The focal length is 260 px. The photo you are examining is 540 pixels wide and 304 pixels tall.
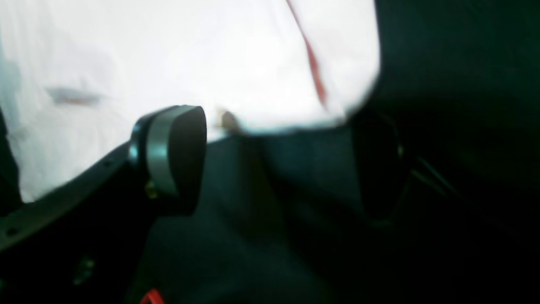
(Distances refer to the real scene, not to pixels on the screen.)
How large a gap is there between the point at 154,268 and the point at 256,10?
10.34 inches

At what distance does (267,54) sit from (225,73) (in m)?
0.031

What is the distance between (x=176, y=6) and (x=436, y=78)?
0.145 m

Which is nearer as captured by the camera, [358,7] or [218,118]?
[358,7]

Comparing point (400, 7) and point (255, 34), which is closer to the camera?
point (400, 7)

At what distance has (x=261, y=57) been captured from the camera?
12.6cm

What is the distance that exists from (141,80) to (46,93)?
8.72 inches

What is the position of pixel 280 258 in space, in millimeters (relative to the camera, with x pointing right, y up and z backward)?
(6, -65, -157)

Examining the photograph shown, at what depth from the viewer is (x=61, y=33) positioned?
0.834 ft

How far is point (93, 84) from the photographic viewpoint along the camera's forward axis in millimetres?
241

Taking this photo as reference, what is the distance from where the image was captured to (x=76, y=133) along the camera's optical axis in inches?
11.65

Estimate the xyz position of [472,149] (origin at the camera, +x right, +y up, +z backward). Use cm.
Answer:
(7.0, 0.1, -8.6)

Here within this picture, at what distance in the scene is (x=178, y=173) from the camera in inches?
3.09

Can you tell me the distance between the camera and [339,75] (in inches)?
4.20

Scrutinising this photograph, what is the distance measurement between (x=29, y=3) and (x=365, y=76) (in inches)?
15.18

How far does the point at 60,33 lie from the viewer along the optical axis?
0.256 meters

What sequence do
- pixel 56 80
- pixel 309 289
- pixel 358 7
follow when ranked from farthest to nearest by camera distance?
pixel 56 80 > pixel 309 289 > pixel 358 7

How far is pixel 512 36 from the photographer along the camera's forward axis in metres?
0.073

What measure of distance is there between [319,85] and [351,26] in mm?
26

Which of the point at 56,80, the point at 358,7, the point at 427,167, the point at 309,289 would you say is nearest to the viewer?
the point at 427,167

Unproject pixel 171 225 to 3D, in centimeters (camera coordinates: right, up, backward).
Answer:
(-8.5, -6.4, -22.5)

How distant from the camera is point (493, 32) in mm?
75

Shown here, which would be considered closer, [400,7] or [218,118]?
[400,7]
